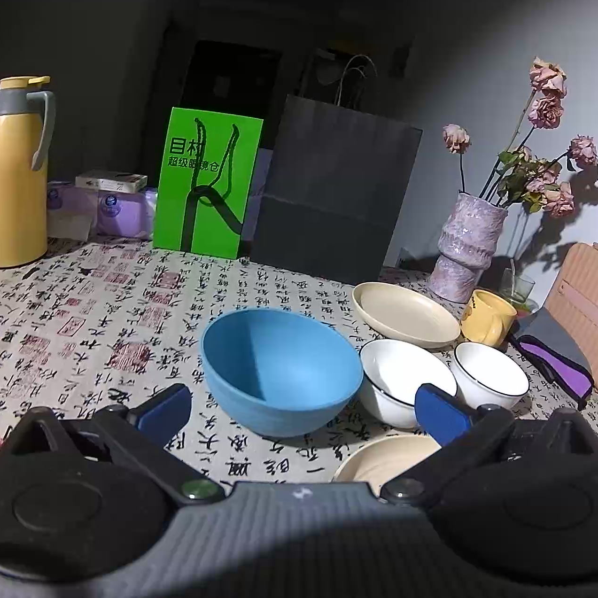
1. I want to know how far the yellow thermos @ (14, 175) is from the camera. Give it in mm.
393 mm
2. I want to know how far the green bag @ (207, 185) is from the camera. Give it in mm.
629 mm
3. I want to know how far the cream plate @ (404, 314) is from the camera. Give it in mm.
647 mm
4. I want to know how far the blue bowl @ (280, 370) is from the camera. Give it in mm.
397 mm
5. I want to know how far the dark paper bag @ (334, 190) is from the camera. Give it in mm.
647 mm
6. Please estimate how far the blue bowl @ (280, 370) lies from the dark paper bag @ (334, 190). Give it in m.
0.394 m
